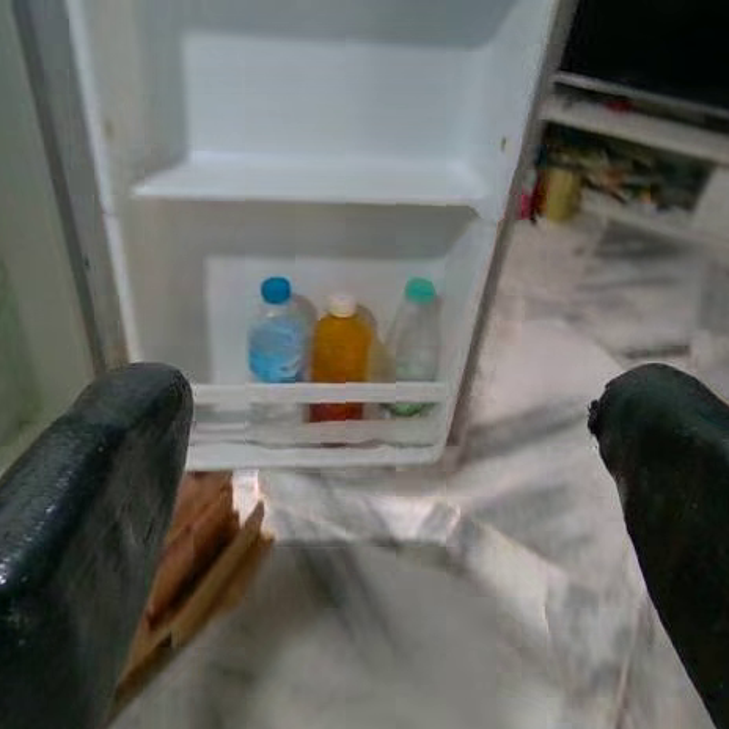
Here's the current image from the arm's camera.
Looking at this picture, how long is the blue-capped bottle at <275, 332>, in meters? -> I'd put the blue-capped bottle at <275, 332> at 0.114 m.
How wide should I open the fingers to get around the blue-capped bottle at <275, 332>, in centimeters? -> Just about 6.3 cm.
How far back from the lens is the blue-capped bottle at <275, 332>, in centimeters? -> About 65.6 cm.
